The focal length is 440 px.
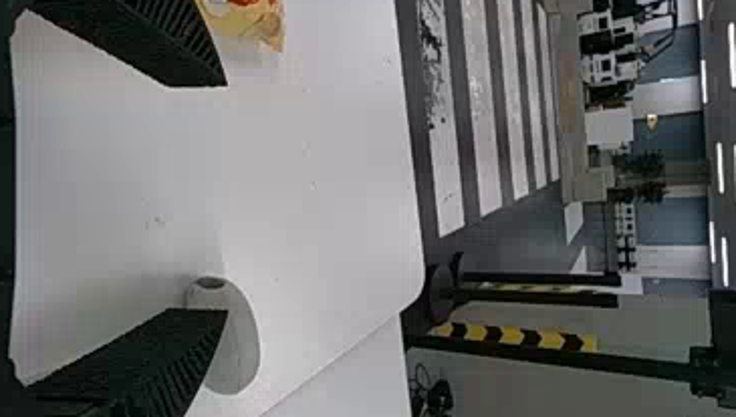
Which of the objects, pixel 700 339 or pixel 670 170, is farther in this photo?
pixel 670 170

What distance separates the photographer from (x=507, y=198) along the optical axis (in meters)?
3.706

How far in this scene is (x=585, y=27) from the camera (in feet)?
25.849

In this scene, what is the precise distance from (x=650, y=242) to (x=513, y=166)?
10.928 m

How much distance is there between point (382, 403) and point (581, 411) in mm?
1889

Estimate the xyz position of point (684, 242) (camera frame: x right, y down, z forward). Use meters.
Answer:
(8.852, 0.961, 11.906)

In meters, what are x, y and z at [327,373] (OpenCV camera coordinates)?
(-0.045, 0.185, 0.496)

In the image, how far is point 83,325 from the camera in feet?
0.830

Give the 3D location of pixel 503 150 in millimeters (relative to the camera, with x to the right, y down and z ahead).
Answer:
(1143, -496, 3655)

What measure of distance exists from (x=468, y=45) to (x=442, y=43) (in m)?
0.474

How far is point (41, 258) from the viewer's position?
0.780 feet

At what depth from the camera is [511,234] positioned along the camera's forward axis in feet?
12.263

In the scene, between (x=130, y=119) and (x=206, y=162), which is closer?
(x=130, y=119)

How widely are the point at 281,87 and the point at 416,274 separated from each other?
0.327 m

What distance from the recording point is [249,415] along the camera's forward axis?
357 mm

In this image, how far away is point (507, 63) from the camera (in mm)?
3905

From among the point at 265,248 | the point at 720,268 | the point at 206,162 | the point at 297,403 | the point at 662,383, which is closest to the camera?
the point at 206,162

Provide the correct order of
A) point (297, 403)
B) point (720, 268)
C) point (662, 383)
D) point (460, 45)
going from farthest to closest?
point (720, 268), point (460, 45), point (662, 383), point (297, 403)

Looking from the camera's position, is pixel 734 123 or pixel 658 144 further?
pixel 658 144

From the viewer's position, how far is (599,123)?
7.744 m

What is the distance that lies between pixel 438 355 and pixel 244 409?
220.3 centimetres

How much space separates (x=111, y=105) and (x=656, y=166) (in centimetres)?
1448.4

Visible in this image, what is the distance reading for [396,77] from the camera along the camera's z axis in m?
0.579
